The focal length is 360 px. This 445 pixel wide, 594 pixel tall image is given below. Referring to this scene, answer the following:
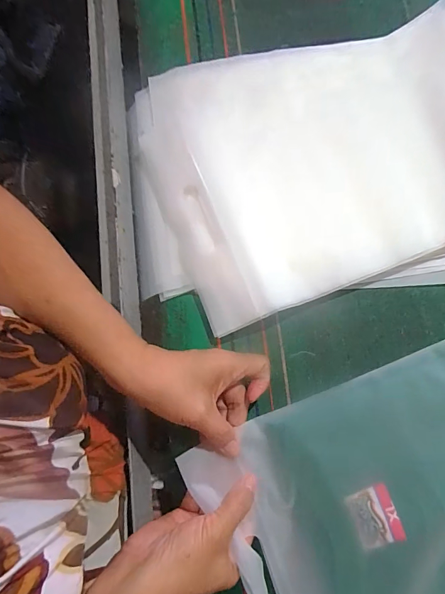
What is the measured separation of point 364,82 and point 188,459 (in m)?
0.446

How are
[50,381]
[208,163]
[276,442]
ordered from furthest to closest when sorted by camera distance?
[208,163] > [276,442] > [50,381]

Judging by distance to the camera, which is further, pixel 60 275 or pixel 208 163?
pixel 208 163

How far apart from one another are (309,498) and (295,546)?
0.041 m

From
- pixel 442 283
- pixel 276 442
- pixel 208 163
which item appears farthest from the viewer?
pixel 208 163

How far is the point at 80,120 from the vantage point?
5.632 ft

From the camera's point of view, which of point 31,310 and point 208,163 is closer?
point 31,310

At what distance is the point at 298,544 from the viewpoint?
10.85 inches

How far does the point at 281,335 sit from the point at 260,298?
45 mm

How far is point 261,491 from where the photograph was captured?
29.6 cm

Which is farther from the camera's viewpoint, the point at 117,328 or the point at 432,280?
the point at 432,280

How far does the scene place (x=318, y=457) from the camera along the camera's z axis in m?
0.302

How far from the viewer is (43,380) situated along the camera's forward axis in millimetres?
273

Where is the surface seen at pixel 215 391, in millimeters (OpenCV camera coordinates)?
(-3, 83, 299)

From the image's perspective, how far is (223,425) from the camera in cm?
29.4

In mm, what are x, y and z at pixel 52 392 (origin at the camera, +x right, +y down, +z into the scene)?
(-118, 73, 274)

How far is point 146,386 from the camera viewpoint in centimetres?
28.2

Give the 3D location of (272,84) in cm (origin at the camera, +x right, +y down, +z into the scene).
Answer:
(6.2, -22.9, 42.7)

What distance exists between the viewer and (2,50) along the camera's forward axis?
1.698m

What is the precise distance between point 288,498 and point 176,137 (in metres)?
0.387

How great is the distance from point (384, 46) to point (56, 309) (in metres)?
0.463

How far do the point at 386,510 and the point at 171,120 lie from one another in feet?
1.499

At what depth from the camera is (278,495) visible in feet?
0.962
